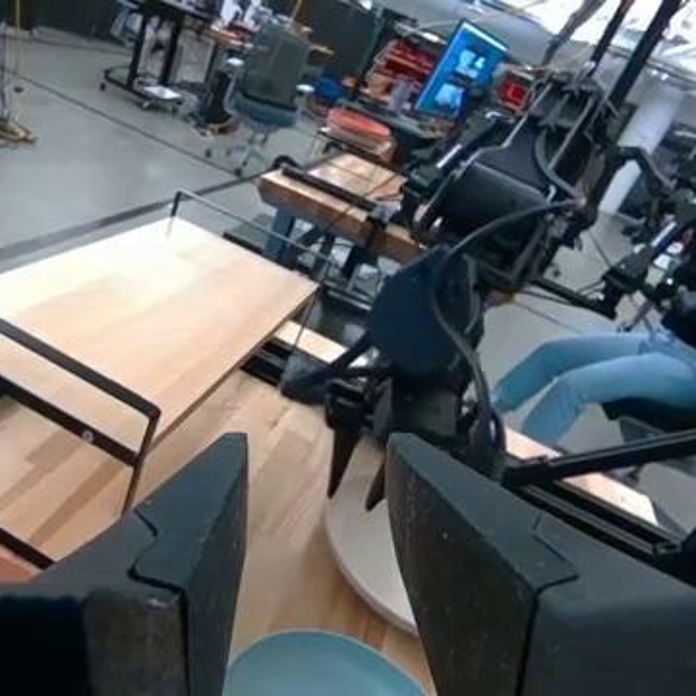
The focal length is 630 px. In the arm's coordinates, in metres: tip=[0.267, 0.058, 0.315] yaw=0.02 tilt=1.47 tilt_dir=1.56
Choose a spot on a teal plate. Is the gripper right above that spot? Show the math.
Teal plate: at (296, 664)
Where the gripper would land: below the image
Error right in the image ≈ 0.117 m
Error up in the image ≈ 0.219 m
Image right, in the arm's axes = (cos(yaw), sin(yaw)) = (cos(0.02), sin(0.02)) = (1.000, 0.020)
Image up, in the arm's axes = (-sin(yaw), cos(yaw)) = (-0.020, 1.000)
Move = error right × image right + error up × image up = 0.117 × (1.000, 0.020) + 0.219 × (-0.020, 1.000) = (0.113, 0.221) m
Target = tip + move = (0.267, 0.058) + (0.113, 0.221) = (0.380, 0.279) m
Length of the move = √(0.113² + 0.221²) = 0.248 m
Lined up (within 0.02 m)? 0.248 ≥ 0.02, so no
